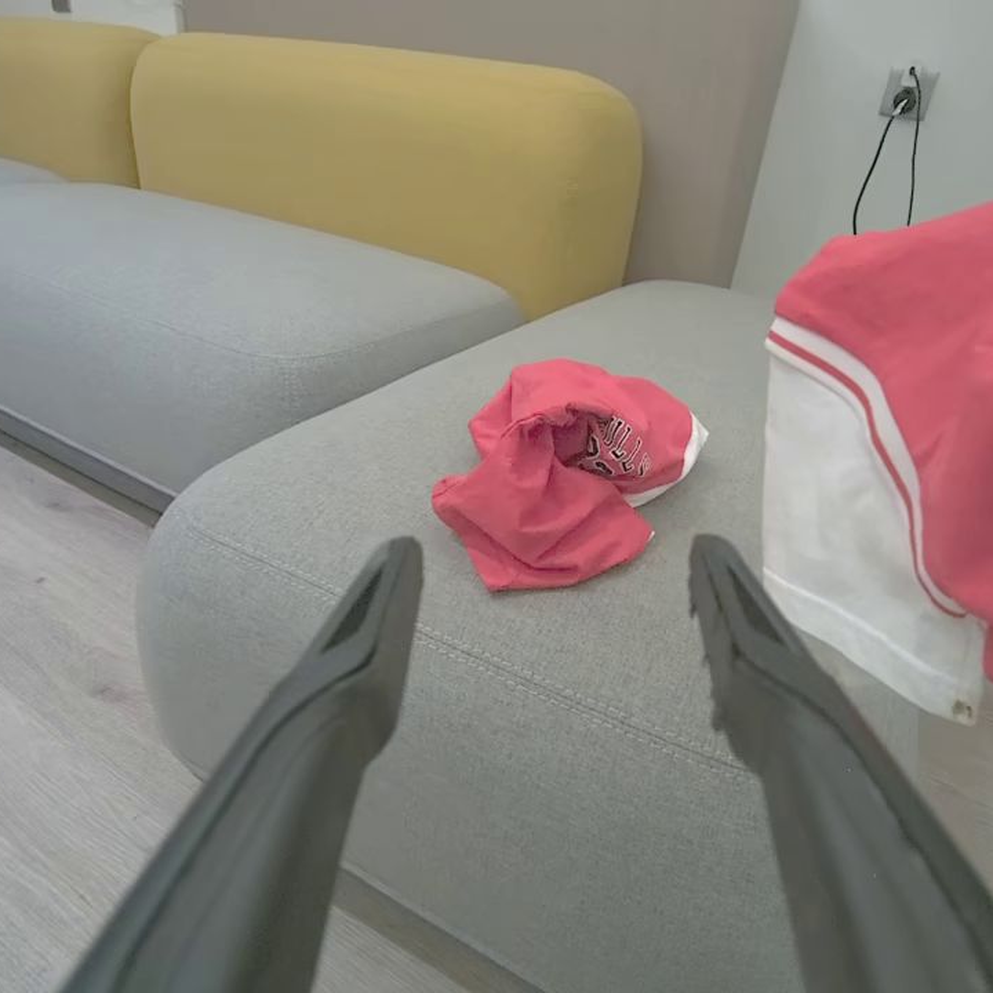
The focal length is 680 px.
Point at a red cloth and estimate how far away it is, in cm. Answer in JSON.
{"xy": [586, 439], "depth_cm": 43.5}
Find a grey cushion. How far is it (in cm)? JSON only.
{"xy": [157, 322], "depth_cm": 82.3}
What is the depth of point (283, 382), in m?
0.756
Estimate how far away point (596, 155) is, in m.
1.132
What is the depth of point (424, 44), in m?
1.439
